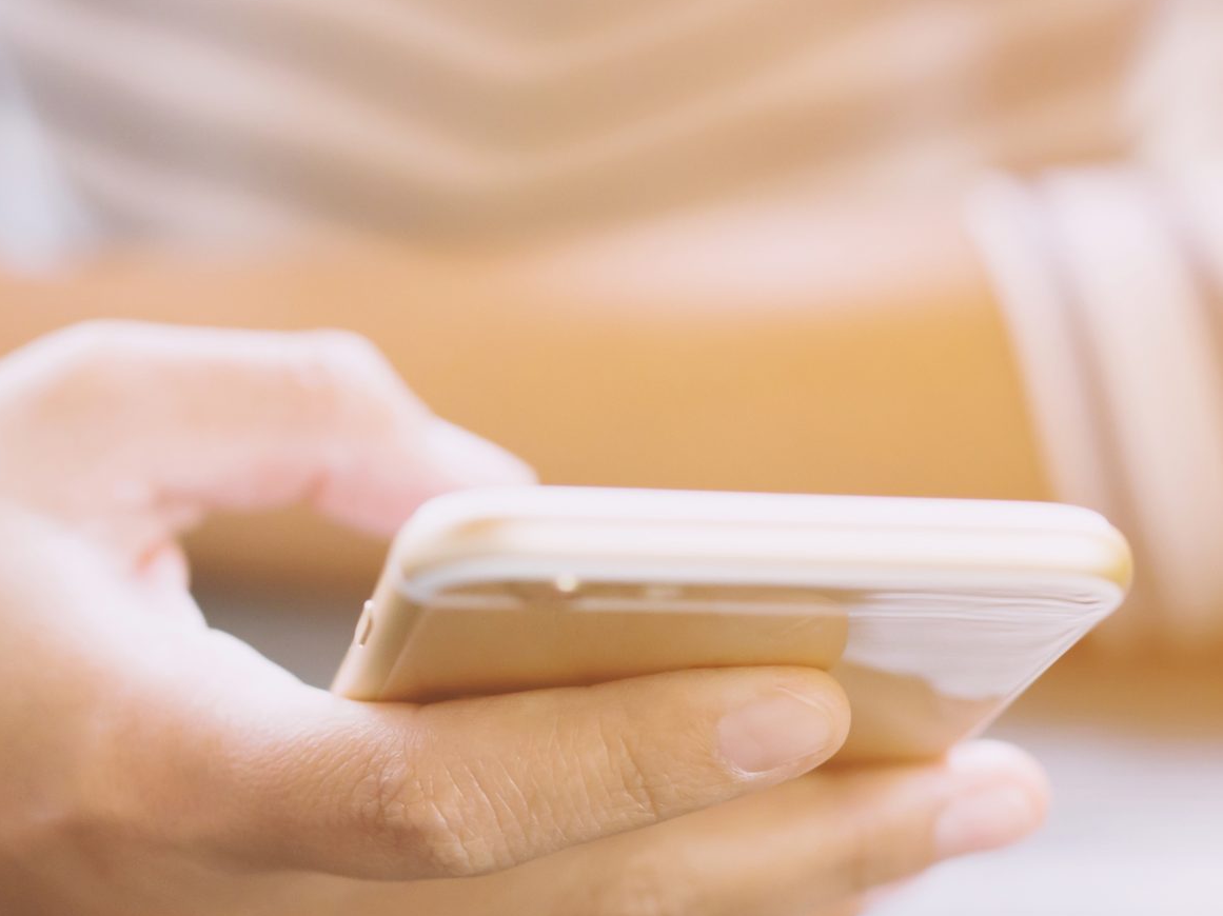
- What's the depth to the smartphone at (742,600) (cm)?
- About 23.7 centimetres
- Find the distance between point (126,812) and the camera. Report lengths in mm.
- About 276 millimetres
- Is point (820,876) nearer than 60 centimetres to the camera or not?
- Yes
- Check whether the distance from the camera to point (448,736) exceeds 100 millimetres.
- Yes
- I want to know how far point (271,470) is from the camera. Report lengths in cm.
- About 31.4 centimetres
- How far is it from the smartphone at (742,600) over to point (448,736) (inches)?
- About 1.3 inches
